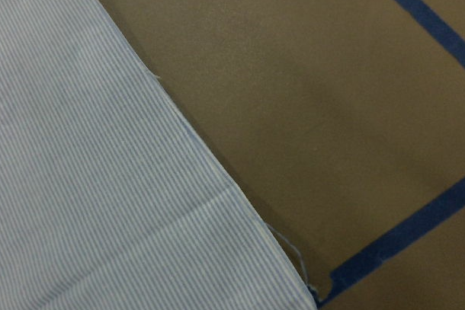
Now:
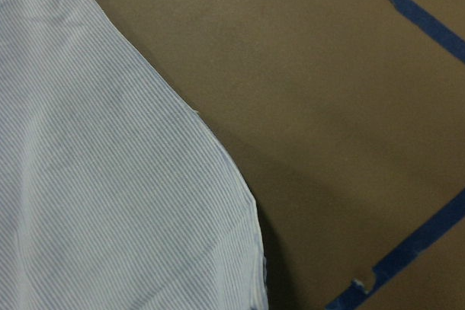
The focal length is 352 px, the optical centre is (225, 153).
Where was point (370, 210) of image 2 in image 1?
[335, 207]
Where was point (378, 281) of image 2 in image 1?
[334, 288]
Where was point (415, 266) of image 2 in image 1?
[377, 275]
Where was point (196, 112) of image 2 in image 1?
[156, 77]
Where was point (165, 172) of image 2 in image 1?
[113, 142]
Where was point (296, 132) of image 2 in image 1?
[265, 113]
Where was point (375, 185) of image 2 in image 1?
[343, 180]
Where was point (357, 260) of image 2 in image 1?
[313, 261]
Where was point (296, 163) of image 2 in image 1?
[259, 147]
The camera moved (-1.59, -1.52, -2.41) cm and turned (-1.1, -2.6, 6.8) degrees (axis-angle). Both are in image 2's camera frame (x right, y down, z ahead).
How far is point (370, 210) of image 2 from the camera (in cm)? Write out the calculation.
Same point in image 1: (335, 207)
Lens distortion: small
Corrected for the turn = (335, 207) rotated by (1.1, 2.6, -6.8) degrees = (358, 186)
Shift in y = 186 - 210 = -24 px
Pixels from centre = 186 - 153 = 33 px
Depth = (focal length × move down - pixels from centre × move ahead) / shift = (352 × (-1.52) - 33 × (-2.41)) / (-24) = (-535.04 - (-79.53)) / (-24) = -455.51 / (-24) = 19.0 cm
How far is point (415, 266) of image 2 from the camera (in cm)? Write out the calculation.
Same point in image 1: (377, 275)
Lens distortion: small
Corrected for the turn = (377, 275) rotated by (1.1, 2.6, -6.8) degrees = (409, 250)
Shift in y = 250 - 266 = -16 px
Pixels from centre = 250 - 153 = 97 px
Depth = (focal length × move down - pixels from centre × move ahead) / shift = (352 × (-1.52) - 97 × (-2.41)) / (-16) = (-535.04 - (-233.77)) / (-16) = -301.27 / (-16) = 18.8 cm
